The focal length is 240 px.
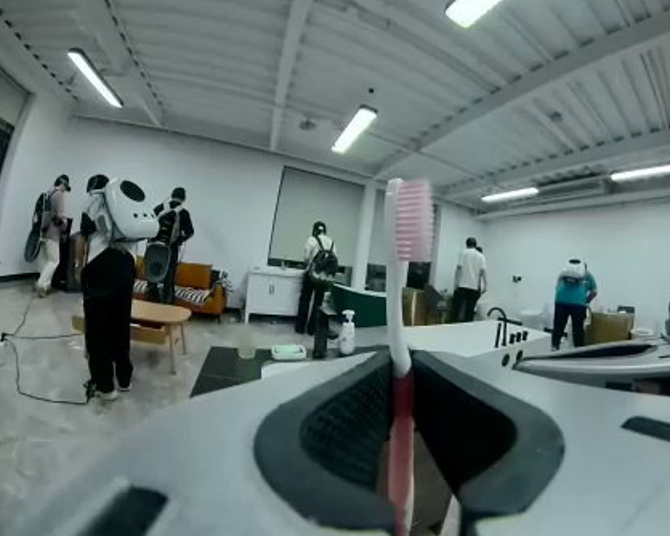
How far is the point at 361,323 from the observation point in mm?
4116

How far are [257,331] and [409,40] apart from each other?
3700 mm

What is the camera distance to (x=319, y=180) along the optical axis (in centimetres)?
445.7

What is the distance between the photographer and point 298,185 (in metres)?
4.349

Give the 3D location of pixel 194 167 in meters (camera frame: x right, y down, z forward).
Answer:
(-2.405, -1.567, 3.761)

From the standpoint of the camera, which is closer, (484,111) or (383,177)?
(484,111)

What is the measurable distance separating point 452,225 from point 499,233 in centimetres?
122.5

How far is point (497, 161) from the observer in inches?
118.87

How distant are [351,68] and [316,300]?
113.03 inches

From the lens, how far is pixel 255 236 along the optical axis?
13.744 feet

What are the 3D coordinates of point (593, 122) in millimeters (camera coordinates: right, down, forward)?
(2788, -1586, 1391)

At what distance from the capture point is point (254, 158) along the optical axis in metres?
4.029

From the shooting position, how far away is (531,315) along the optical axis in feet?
11.769

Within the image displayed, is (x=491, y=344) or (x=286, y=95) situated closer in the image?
(x=491, y=344)

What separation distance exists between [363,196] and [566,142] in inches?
145.03

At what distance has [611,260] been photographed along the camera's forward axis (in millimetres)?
2469

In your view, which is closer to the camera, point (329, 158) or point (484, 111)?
point (484, 111)
